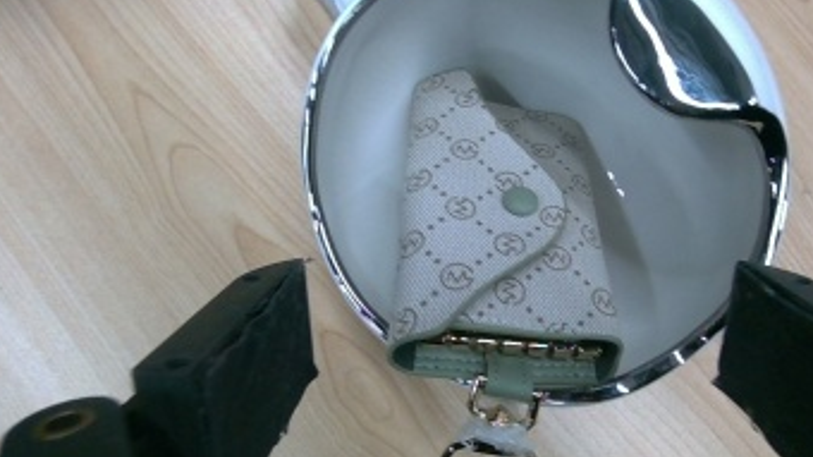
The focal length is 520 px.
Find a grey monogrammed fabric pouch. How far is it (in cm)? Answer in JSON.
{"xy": [503, 288], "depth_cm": 13.9}
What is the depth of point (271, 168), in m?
0.217
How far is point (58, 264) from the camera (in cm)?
20.5
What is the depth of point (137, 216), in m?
0.210
